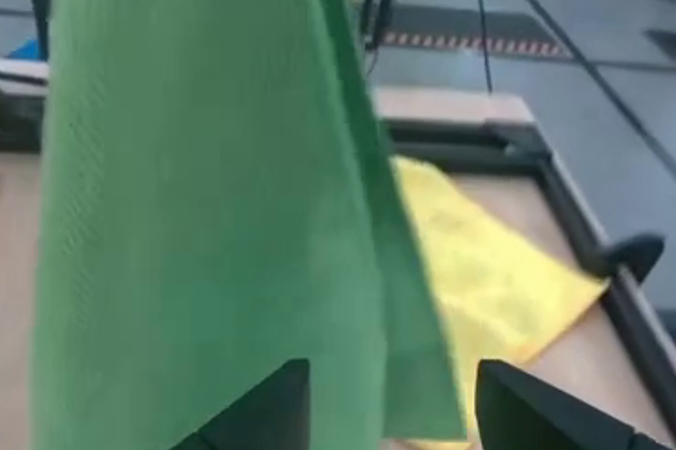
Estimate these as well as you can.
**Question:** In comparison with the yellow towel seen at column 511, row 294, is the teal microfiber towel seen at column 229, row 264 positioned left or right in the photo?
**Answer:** left

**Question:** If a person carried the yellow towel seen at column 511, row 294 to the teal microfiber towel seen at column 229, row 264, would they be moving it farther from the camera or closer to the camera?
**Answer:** closer

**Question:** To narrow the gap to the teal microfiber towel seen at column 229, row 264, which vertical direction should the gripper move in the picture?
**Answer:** up

